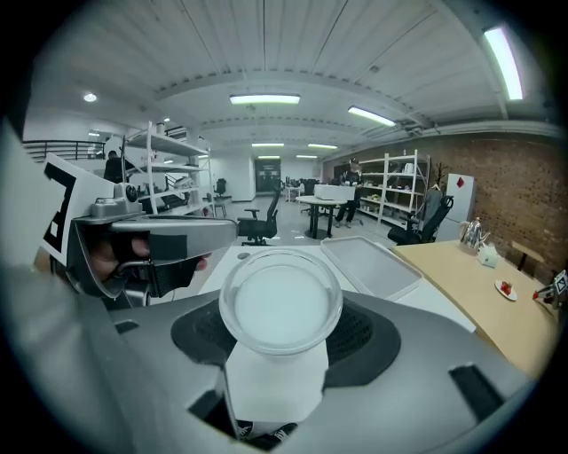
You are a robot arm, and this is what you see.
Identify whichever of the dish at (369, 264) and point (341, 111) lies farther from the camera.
point (341, 111)

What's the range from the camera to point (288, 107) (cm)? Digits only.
264

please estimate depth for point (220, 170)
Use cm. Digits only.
612

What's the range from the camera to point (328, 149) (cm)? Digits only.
585

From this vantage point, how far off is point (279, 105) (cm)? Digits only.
251

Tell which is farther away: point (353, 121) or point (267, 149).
point (267, 149)

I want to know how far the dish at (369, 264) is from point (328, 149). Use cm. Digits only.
683

